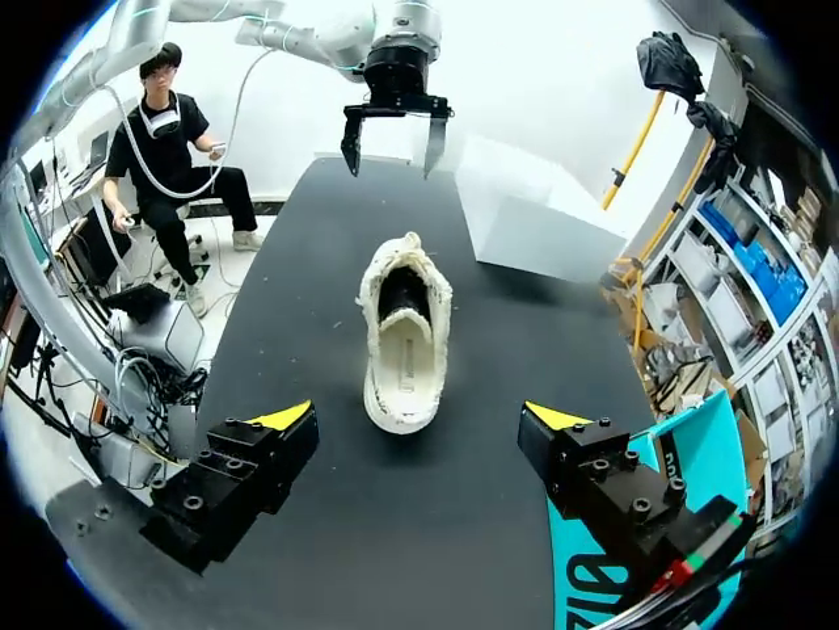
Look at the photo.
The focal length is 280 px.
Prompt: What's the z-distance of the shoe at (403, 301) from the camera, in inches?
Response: 11.3 inches

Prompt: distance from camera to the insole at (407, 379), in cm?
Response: 28.1 centimeters

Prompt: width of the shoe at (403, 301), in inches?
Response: 3.0 inches

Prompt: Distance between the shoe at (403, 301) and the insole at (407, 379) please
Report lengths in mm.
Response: 82 millimeters

